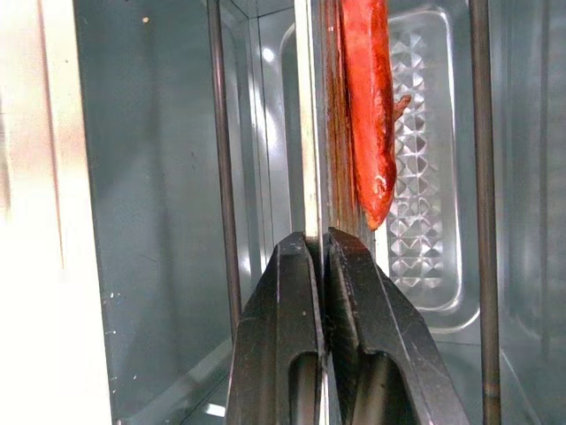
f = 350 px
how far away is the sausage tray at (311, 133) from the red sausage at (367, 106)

54 millimetres

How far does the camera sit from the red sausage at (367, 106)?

About 130 millimetres.

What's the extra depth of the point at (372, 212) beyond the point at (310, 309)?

Approximately 75 millimetres.

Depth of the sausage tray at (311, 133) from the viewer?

Depth: 86 millimetres.

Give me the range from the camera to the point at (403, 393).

57 millimetres from the camera.

